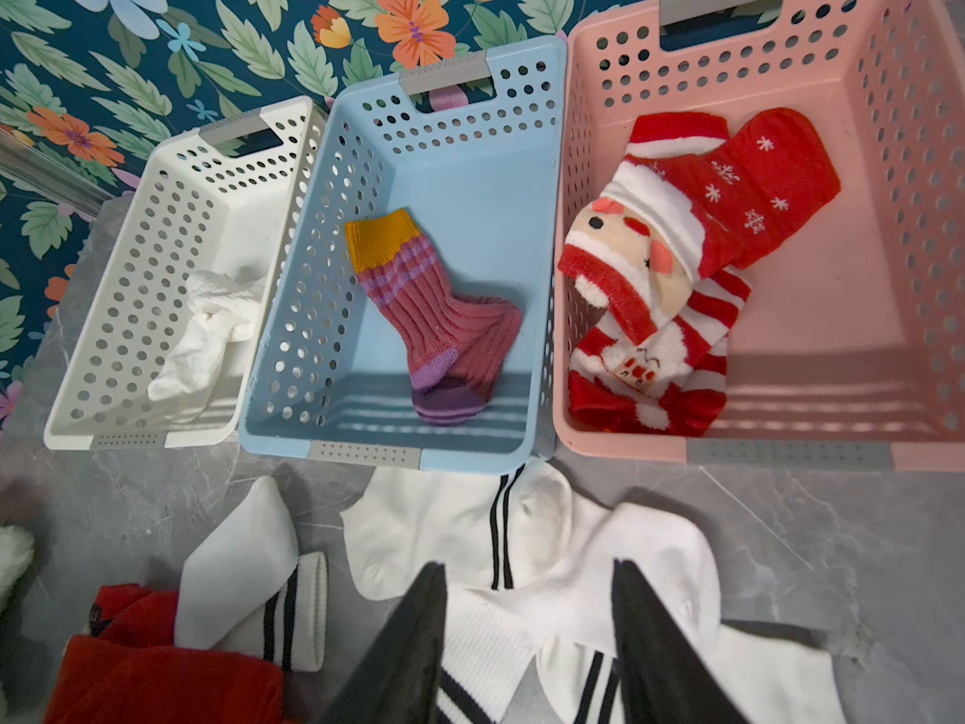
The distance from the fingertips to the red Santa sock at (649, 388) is 18.0 cm.
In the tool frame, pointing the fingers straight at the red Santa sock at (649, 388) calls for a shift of 8.1 cm to the right and 4.4 cm down.
